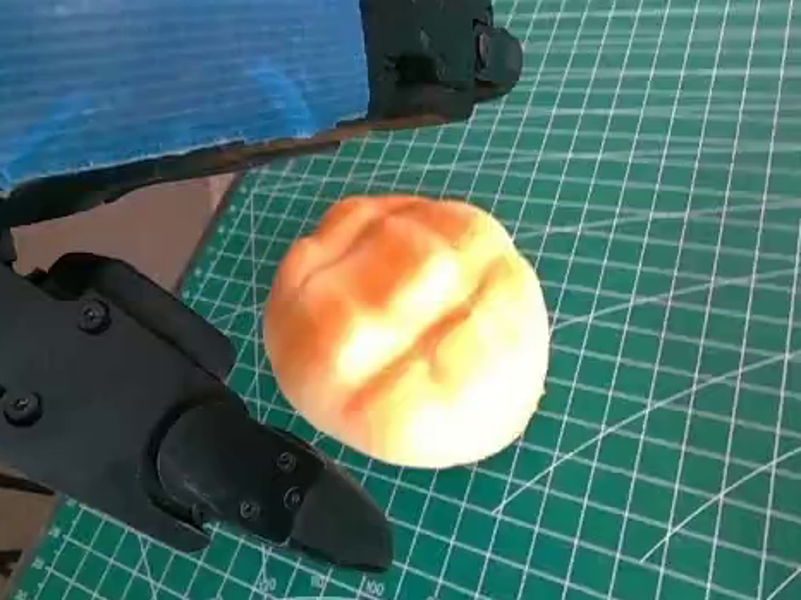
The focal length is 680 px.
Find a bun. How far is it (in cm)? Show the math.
Position in the image: (411, 332)
Edge pixels: (263, 330), (549, 330)
Size in the image = 549 - 263 = 286 px
Real size ≈ 7.3 cm
Depth = focal length * real size / size in the image = 680 * 7.3 / 286 = 17.4 cm
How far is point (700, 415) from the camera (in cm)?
16.6
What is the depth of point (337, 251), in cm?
17.4
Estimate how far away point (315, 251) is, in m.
0.178
